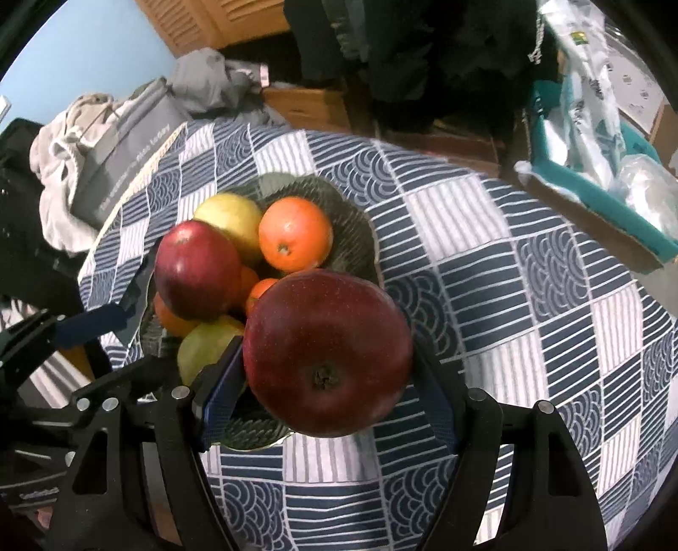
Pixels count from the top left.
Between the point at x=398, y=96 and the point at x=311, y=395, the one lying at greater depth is the point at x=398, y=96.
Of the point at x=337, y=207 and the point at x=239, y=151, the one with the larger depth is the point at x=239, y=151.
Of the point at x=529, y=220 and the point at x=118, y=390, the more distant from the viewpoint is the point at x=529, y=220.
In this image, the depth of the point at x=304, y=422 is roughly 8.2 cm.
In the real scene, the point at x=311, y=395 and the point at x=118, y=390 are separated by 8.8 cm, point to point.
